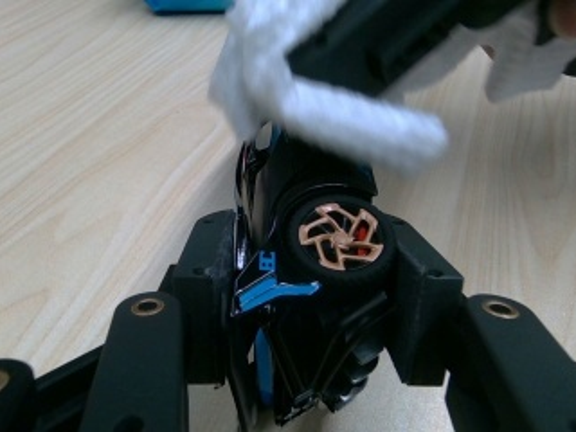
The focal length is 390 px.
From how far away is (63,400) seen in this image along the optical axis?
60 mm

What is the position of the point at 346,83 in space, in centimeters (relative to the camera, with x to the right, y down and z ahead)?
(1.2, -2.8, 8.4)

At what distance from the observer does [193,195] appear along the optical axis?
17.1cm

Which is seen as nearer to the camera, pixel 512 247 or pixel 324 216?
pixel 324 216

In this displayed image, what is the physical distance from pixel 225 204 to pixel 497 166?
133mm

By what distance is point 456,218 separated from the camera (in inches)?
6.77

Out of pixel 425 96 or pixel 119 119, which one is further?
pixel 425 96

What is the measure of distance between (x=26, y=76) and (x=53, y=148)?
7.8 centimetres

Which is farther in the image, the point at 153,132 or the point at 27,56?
the point at 27,56

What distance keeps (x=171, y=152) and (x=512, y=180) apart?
16.3cm

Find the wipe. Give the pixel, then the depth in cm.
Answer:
(351,126), 7.4 cm

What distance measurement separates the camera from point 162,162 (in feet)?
0.60

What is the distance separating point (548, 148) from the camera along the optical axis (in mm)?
206

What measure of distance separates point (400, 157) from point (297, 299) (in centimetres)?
3.5

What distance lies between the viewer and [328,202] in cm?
8.4

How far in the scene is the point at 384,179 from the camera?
0.18 meters

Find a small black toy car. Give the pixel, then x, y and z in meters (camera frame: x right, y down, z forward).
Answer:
[306,315], at (0.004, 0.020, 0.079)

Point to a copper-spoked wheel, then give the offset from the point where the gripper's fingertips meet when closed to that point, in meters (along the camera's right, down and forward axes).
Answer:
(339, 236), offset (0.007, -0.002, -0.032)

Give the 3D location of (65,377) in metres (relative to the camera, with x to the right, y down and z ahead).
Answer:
(-0.035, 0.026, 0.060)

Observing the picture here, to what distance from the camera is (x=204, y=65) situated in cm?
24.2
